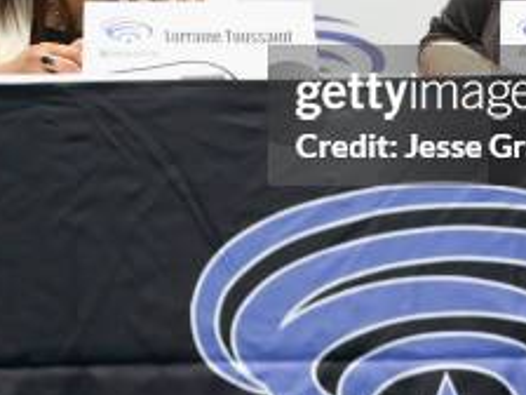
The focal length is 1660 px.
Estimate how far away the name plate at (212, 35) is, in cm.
281.2
